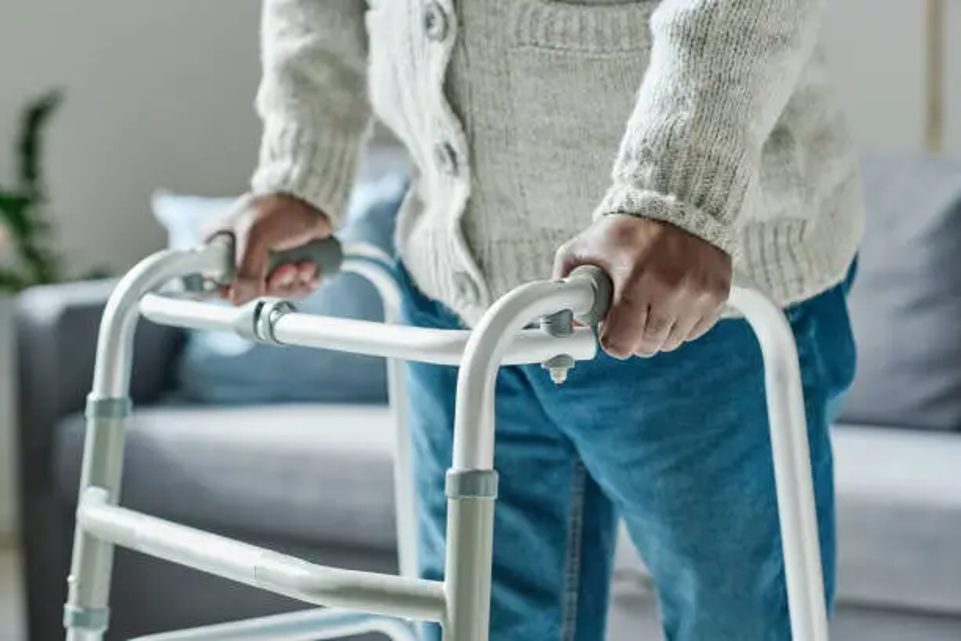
### Estimate the extra distance from the camera to the light blue pillow seen at (x=288, y=365) compared with the ribbed cuff seen at (x=668, y=214). (Unit: m) Reply in plain English.
It's 2.13 m farther away.

### Estimate how far from the lens the white metal tubing seen at (x=369, y=333) is. (Unit: m) Reply in plain English.
About 1.98 m from the camera.

### Seen from the camera, which is farther off, the plastic joint connector seen at (x=558, y=330) or the sofa seat cushion seen at (x=256, y=472)? Reply in plain English.
The sofa seat cushion, I'd say.

### From where this photo was taken, how far away is the spot at (x=701, y=462) in m? Reply in plain English.
That's 2.18 m.

### how far away is the gray foam grip seen at (x=311, y=253) from the camera in this shot
(Unit: m) Reply in plain English.
About 2.35 m from the camera.

### please estimate depth for the spot at (x=319, y=117)
(Unit: m) Reply in plain English.
Looks like 2.38 m.

### Please tell me the depth of the spot at (x=655, y=437) as seen from the camera. (Unit: m) Reply in plain English.
2.19 m, roughly.

